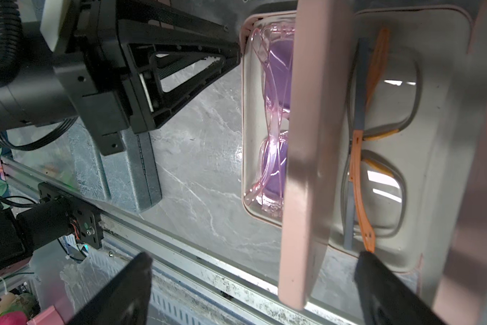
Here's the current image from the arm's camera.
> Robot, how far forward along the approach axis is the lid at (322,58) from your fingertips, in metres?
~0.042 metres
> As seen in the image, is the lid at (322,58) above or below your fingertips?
Above
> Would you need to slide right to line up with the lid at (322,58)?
Yes
